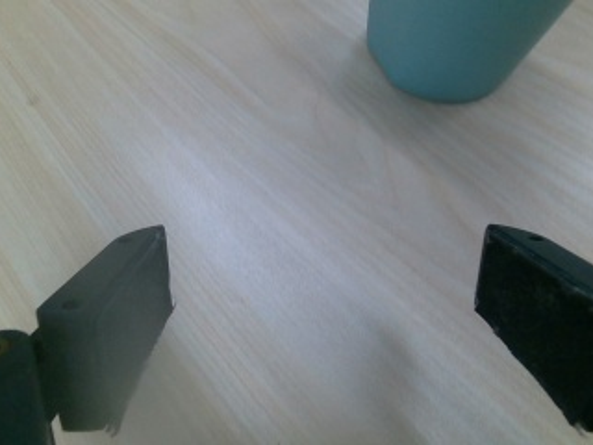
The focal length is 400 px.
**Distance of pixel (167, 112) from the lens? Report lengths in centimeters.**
18.2 centimeters

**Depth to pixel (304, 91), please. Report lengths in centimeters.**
19.0 centimeters

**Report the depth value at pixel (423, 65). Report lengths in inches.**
6.7 inches

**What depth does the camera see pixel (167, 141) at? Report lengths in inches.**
6.9 inches

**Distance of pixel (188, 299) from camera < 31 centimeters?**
yes

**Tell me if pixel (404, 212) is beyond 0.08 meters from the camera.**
yes

